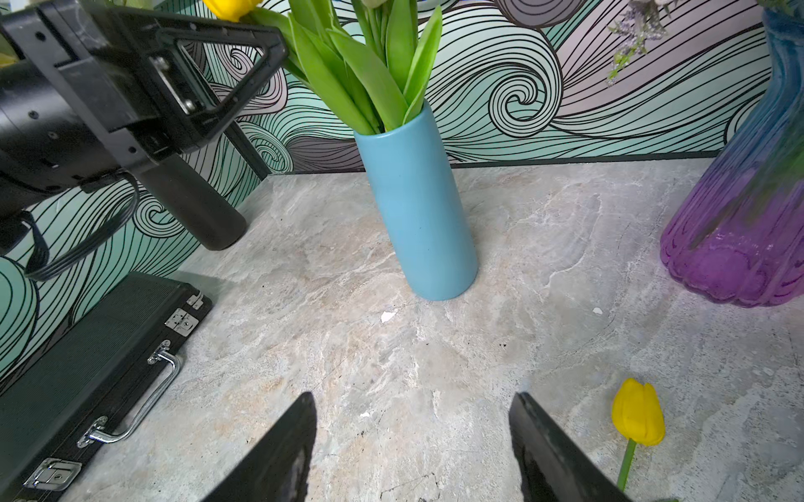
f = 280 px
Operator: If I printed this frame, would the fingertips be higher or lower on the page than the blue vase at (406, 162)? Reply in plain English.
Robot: In the frame, the fingertips appear lower than the blue vase at (406, 162).
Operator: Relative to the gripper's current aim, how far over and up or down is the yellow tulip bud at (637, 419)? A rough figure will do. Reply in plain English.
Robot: You'd go 18 centimeters right and 13 centimeters down.
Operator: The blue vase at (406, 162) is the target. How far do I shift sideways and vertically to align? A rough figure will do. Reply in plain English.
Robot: 0 centimeters left and 4 centimeters up should do it.
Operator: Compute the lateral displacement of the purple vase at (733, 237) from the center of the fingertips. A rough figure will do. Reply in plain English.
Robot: Looks like 28 centimeters right.
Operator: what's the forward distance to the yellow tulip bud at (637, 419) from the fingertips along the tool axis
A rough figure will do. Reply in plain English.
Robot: 8 centimeters in the pointing direction.
